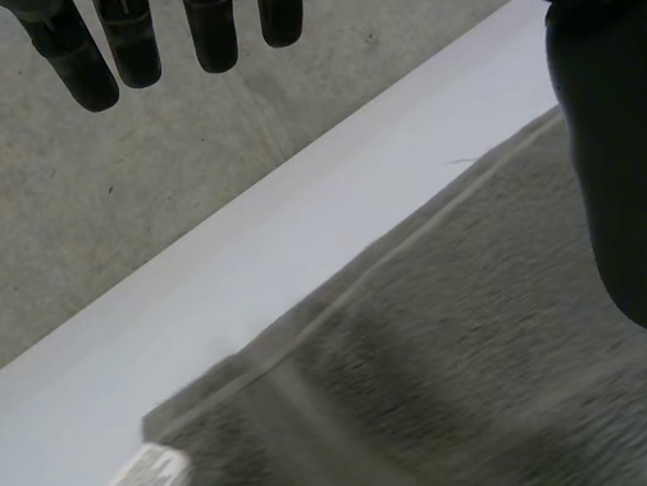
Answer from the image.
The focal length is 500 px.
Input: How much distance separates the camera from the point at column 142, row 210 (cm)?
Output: 62 cm
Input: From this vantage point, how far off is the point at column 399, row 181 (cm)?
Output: 42 cm
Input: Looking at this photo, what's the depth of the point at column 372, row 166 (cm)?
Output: 49 cm
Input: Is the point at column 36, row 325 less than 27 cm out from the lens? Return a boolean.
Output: false
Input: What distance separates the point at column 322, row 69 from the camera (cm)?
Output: 70 cm
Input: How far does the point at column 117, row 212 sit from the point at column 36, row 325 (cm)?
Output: 16 cm
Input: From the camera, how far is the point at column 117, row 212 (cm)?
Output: 61 cm
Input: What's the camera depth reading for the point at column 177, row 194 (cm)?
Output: 64 cm
